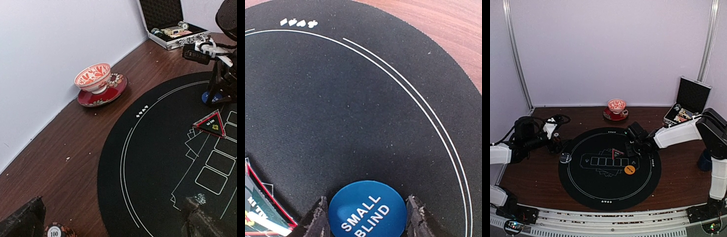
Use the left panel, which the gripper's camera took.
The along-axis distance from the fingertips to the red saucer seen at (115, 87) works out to 16 inches.
